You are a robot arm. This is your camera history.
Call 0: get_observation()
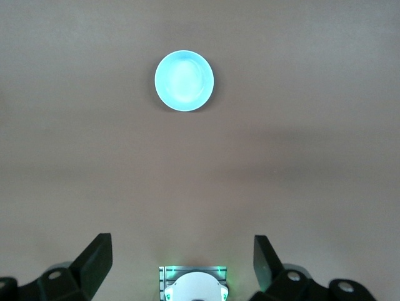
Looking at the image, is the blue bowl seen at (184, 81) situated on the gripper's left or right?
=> left
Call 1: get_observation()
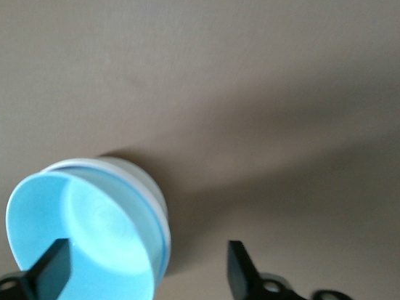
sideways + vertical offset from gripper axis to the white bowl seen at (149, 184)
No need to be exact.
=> left: 0 centimetres, up: 2 centimetres
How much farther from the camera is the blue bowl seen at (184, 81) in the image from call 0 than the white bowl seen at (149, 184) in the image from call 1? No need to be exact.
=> 31 centimetres
